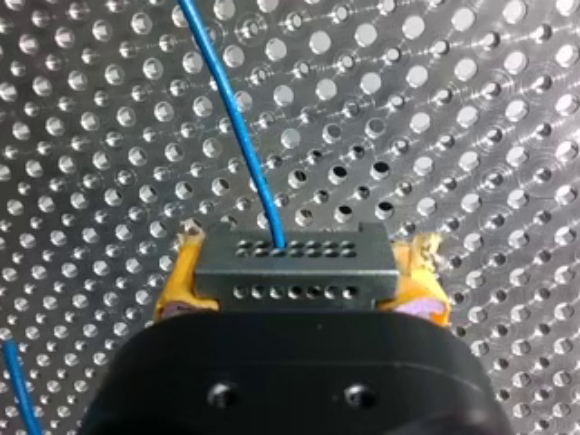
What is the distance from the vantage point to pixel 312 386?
0.07 metres

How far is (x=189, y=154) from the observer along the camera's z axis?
271 mm

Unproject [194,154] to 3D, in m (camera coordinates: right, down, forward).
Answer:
(-0.047, -0.031, 0.271)

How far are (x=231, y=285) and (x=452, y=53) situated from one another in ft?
0.54

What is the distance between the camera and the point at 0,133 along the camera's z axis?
28.7cm

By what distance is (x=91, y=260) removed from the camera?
0.31 metres

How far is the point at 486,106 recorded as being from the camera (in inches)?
9.30

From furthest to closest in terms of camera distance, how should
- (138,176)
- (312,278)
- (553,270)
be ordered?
(138,176) > (553,270) > (312,278)

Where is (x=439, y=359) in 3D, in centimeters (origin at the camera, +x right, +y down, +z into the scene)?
(2.2, 2.1, 7.8)

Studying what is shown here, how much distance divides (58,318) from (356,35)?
0.24 meters

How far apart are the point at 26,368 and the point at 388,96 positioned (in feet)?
0.92

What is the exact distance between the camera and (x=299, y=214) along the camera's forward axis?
0.27 m

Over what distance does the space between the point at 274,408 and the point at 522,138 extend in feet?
0.68

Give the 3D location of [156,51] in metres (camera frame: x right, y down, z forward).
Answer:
(-0.062, -0.077, 0.255)

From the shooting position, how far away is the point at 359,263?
11.5 cm

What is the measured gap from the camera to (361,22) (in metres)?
0.23

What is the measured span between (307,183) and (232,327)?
0.18 m

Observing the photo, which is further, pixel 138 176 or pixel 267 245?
pixel 138 176

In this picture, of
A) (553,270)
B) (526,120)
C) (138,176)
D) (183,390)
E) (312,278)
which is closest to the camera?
(183,390)

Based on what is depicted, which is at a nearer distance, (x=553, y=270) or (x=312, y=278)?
(x=312, y=278)

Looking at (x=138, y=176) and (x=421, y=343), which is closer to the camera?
(x=421, y=343)

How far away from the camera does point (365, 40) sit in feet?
0.77

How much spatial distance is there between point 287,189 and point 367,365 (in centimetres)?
19.5
